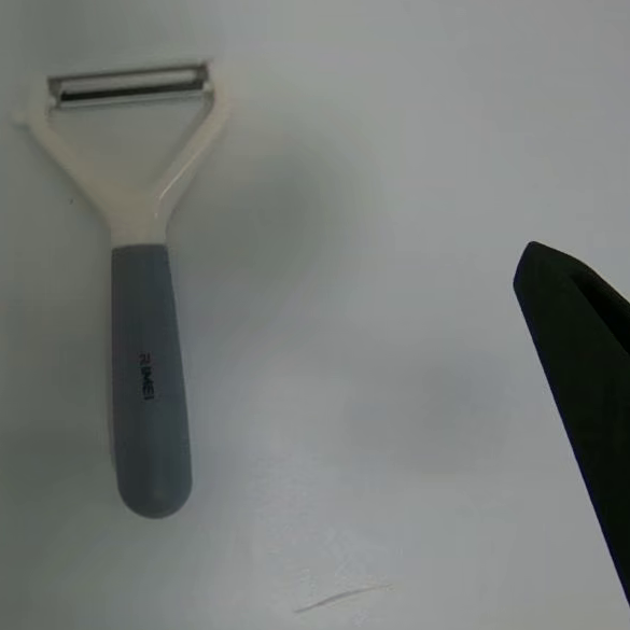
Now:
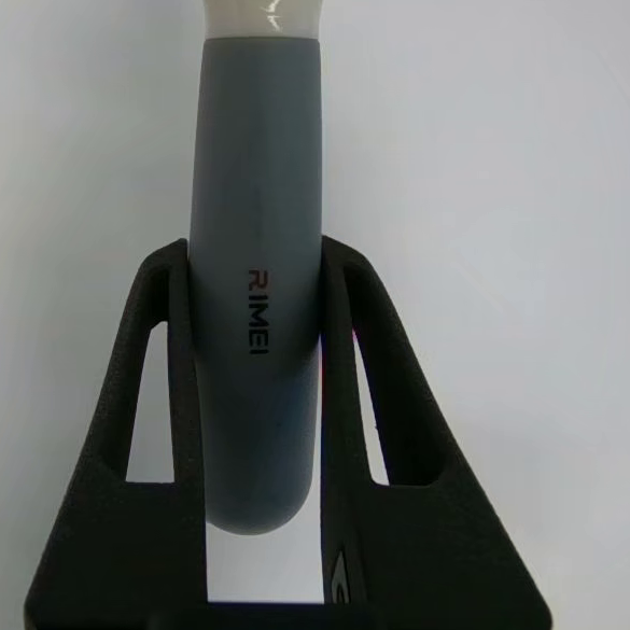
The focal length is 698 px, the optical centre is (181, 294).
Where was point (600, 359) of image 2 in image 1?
[439, 45]
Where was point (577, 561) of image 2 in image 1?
[459, 224]
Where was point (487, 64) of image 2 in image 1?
out of view
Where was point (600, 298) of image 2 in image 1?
out of view
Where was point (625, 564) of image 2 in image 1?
[502, 215]
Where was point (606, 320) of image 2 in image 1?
[437, 8]
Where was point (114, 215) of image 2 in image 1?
out of view
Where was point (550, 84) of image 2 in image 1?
out of view
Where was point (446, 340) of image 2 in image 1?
[295, 71]
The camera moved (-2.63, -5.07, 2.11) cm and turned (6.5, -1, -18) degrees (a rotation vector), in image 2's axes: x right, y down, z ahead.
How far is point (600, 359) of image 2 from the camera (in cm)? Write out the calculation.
Same point in image 1: (439, 45)
Lens distortion: small
Corrected for the turn = (439, 45) rotated by (-6.5, 1, 18) degrees = (497, 219)
Shift in y = 219 − 359 = -140 px
Pixels from centre = 219 − 294 = -75 px
Depth = (focal length × move down − pixels from centre × move ahead) / shift = (698 × (-5.07) − (-75) × 2.11) / (-140) = (-3538.86 − (-158.25)) / (-140) = -3380.61 / (-140) = 24.1 cm
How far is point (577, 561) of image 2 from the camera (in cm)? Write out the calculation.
Same point in image 1: (459, 224)
Lens distortion: small
Corrected for the turn = (459, 224) rotated by (-6.5, 1, 18) degrees = (469, 394)
Shift in y = 394 − 561 = -167 px
Pixels from centre = 394 − 294 = 100 px
Depth = (focal length × move down − pixels from centre × move ahead) / shift = (698 × (-5.07) − 100 × 2.11) / (-167) = (-3538.86 − 211) / (-167) = -3749.86 / (-167) = 22.5 cm
